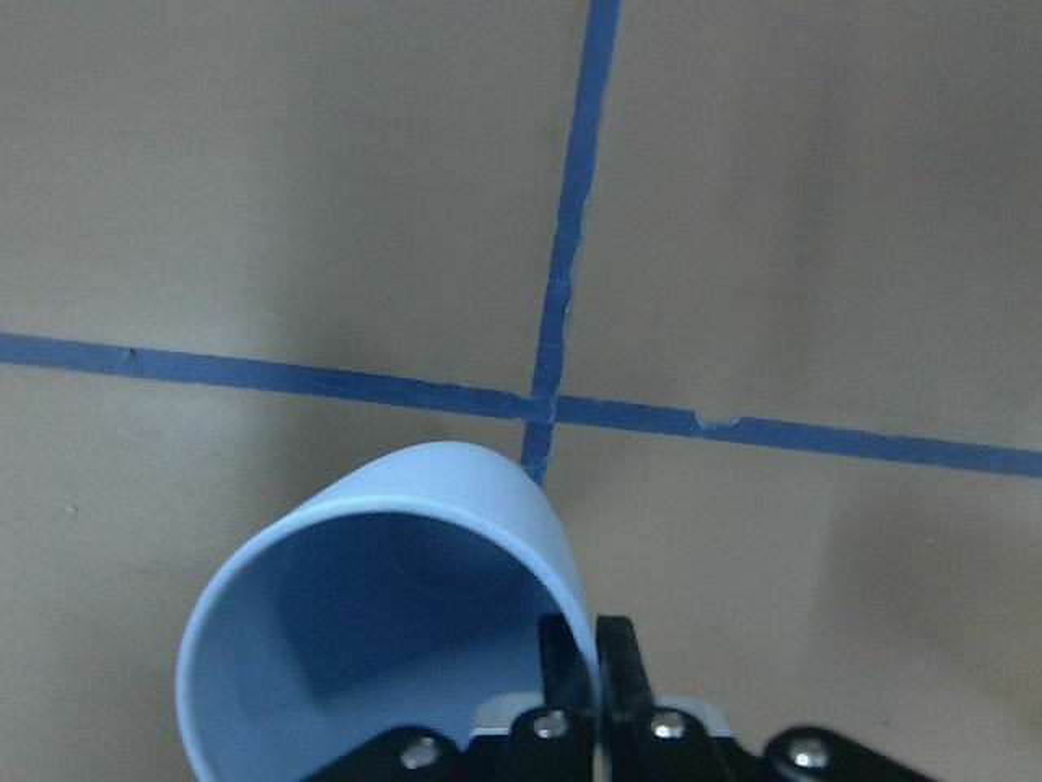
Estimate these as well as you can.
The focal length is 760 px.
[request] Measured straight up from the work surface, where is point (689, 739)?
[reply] approximately 17.3 cm
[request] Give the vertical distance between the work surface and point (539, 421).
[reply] approximately 0.0 cm
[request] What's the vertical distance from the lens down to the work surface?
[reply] approximately 27.3 cm
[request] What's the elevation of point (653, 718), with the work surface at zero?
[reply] approximately 16.8 cm
